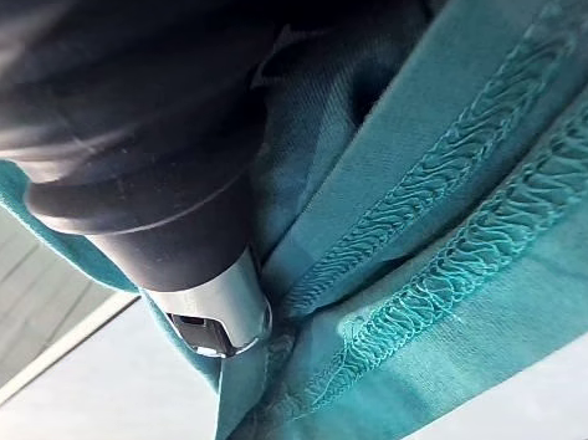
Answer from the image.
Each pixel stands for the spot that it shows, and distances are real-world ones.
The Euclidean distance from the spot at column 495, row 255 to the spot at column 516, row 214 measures 0.008 metres.
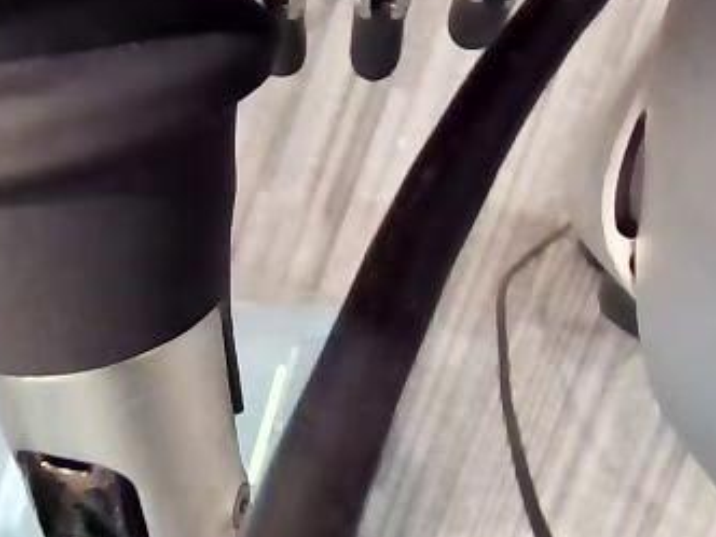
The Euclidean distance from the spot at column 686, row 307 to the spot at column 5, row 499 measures 0.272 metres.
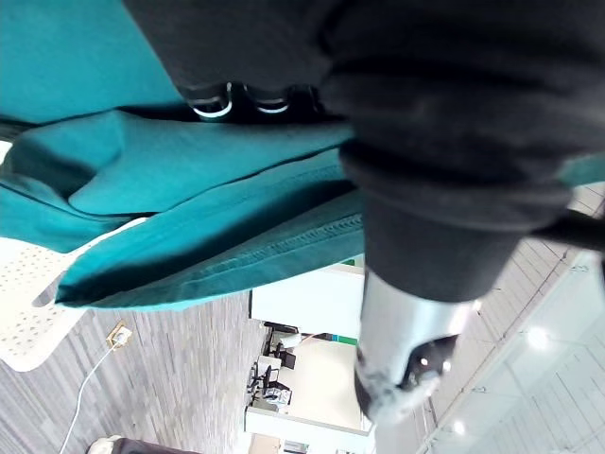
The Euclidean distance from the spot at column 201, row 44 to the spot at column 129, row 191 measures 0.094 metres.
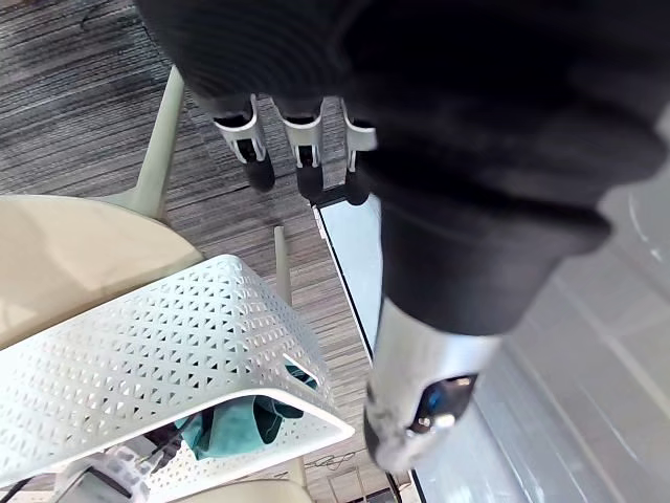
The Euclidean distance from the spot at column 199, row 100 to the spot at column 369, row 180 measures 0.054 metres.
